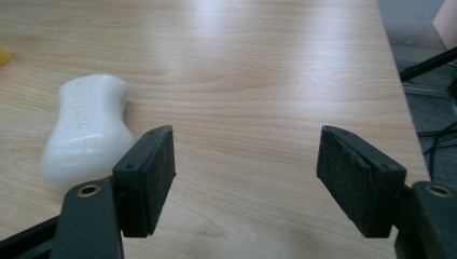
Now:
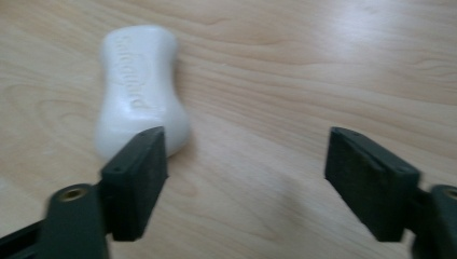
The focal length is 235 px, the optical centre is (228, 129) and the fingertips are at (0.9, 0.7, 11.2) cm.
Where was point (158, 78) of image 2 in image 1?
[105, 106]
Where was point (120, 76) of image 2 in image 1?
[70, 109]
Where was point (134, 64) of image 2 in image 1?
[84, 99]
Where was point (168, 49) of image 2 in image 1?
[116, 88]
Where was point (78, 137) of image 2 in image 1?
[30, 177]
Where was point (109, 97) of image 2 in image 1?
[58, 126]
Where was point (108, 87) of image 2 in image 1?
[59, 119]
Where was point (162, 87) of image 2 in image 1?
[108, 114]
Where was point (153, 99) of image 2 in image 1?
[99, 122]
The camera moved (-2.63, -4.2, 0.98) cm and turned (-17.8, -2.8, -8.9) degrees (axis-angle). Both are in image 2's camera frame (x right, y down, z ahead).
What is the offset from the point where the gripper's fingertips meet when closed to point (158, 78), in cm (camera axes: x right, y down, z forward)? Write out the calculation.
Match in image 1: (105, 106)
Lens distortion: small
Corrected for the turn = (105, 106) rotated by (17.8, 2.8, 8.9) degrees = (120, 9)
Disparity in y = 9 - 78 = -69 px
Pixels from centre = 9 - 129 = -120 px
Depth = (focal length * move down - pixels from centre * move ahead) / disparity = (235 * (-4.2) - (-120) * 0.98) / (-69) = (-987 - (-117.6)) / (-69) = -869.4 / (-69) = 12.6 cm
Right of the camera = (x - centre x) * depth / focal length = (158 - 228) * 12.6 / 235 = -3.8 cm
Down from the camera = (y - centre y) * depth / focal length = (78 - 129) * 12.6 / 235 = -2.7 cm
From the fingertips = (right, down, depth) - fingertips = (-3.8, -2.7, 12.6) - (0.9, 0.7, 11.2) = (-4.7, -3.4, 1.4) cm
Would closing now pinch that exact spot? no
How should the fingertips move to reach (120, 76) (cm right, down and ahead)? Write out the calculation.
Match in image 1: (70, 109)
Lens distortion: small
Corrected for the turn = (70, 109) rotated by (17.8, 2.8, 8.9) degrees = (83, 7)
Disparity in y = 7 - 76 = -69 px
Pixels from centre = 7 - 129 = -122 px
Depth = (focal length * move down - pixels from centre * move ahead) / disparity = (235 * (-4.2) - (-122) * 0.98) / (-69) = (-987 - (-119.56)) / (-69) = -867.44 / (-69) = 12.6 cm
Right of the camera = (x - centre x) * depth / focal length = (120 - 228) * 12.6 / 235 = -5.8 cm
Down from the camera = (y - centre y) * depth / focal length = (76 - 129) * 12.6 / 235 = -2.8 cm
From the fingertips = (right, down, depth) - fingertips = (-5.8, -2.8, 12.6) - (0.9, 0.7, 11.2) = (-6.7, -3.5, 1.4) cm
Would closing now pinch that exact spot? no
